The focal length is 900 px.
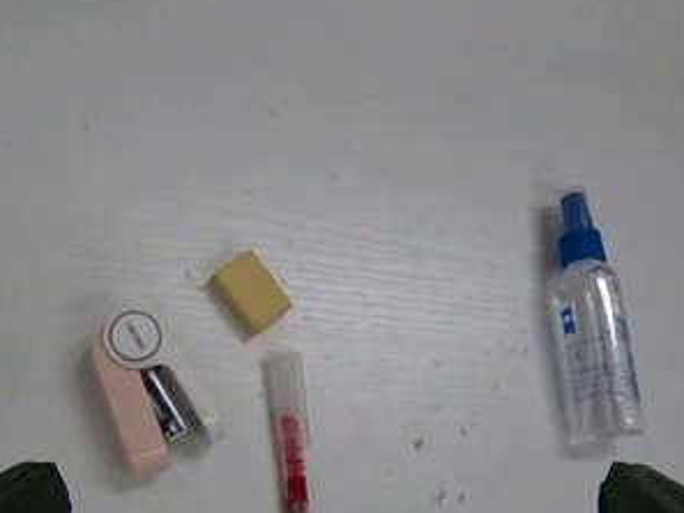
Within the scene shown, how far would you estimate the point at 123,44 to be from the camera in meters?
0.429

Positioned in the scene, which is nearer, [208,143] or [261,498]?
[261,498]

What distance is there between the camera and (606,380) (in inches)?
17.09

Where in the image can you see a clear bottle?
[593, 330]

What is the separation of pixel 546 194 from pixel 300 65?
5.70 inches

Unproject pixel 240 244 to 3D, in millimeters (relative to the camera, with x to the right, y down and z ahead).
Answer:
(-46, -4, 416)

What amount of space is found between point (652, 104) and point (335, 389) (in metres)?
0.267

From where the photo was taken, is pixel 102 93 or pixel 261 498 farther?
pixel 102 93

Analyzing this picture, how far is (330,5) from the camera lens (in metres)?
0.476

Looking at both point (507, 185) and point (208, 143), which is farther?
point (507, 185)

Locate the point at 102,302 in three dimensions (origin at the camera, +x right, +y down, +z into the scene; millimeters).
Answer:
(-101, 20, 386)

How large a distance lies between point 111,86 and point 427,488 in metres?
0.232

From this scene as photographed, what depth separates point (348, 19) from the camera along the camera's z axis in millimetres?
477

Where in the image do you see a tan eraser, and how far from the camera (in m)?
(249,295), 0.398 m

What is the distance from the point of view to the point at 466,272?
0.453 m

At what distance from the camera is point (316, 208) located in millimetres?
436

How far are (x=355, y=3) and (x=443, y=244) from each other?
0.133 meters

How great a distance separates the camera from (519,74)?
1.657 ft

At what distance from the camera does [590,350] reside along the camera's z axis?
44.1 centimetres
